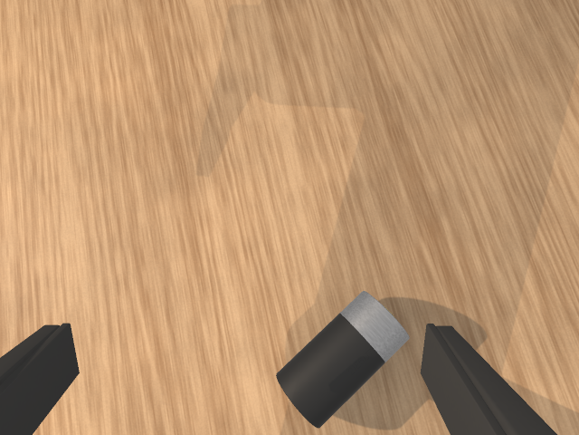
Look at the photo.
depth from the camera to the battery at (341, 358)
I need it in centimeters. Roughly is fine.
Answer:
approximately 14 cm
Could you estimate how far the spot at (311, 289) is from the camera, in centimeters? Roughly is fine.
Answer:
approximately 18 cm
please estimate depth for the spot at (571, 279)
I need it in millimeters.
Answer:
approximately 169 mm
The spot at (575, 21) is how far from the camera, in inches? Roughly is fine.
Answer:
approximately 8 in
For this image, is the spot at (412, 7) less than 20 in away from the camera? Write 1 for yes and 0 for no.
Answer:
1
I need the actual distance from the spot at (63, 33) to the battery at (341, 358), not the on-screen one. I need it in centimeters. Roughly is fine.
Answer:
approximately 23 cm
